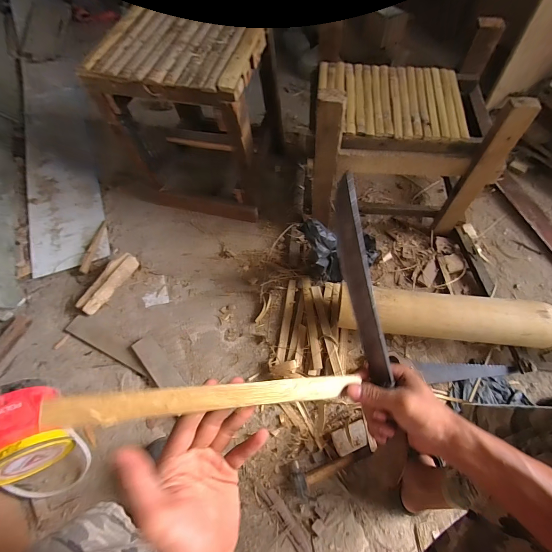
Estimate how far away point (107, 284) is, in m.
0.83
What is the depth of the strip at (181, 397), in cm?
26.6
